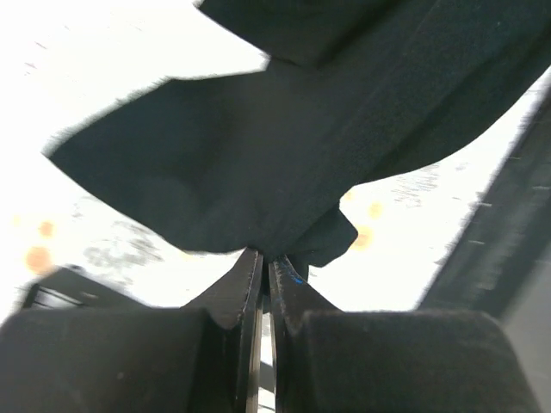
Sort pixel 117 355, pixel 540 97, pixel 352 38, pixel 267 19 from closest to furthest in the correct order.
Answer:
pixel 117 355 < pixel 352 38 < pixel 267 19 < pixel 540 97

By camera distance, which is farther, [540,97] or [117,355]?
[540,97]

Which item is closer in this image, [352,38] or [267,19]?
[352,38]

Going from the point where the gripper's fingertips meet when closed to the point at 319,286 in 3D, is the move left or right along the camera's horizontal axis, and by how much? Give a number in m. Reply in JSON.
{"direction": "right", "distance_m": 0.069}

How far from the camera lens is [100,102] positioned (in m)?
0.41

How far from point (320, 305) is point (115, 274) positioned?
40.7 centimetres

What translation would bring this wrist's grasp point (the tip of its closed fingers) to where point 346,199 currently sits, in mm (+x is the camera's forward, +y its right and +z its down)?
(286, 101, -31)

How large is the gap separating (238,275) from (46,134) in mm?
414

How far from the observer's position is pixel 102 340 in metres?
0.03

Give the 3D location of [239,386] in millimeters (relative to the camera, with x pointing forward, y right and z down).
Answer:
(63, -5, 33)

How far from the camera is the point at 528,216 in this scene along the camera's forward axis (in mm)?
453

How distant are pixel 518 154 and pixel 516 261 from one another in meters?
0.14

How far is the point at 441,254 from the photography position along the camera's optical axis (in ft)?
1.48

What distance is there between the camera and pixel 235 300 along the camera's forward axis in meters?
0.08

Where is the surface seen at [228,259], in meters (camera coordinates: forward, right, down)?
(0.432, -0.051, 0.064)

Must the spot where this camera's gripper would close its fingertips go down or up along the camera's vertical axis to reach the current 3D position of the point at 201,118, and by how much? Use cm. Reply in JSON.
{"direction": "up", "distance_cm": 11.5}

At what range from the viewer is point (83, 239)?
42.0 cm

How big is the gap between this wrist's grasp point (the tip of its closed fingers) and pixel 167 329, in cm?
11.7

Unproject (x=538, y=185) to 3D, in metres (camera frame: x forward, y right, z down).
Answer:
(0.448, 0.362, -0.033)

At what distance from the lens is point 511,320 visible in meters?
0.47

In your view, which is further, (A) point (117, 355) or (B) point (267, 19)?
(B) point (267, 19)

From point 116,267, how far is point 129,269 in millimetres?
16

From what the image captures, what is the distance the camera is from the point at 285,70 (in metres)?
0.35

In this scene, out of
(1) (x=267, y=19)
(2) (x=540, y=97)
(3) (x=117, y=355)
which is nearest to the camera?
(3) (x=117, y=355)

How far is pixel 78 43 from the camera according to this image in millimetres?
397

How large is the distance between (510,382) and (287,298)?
0.06 m

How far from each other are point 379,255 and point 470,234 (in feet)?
0.42
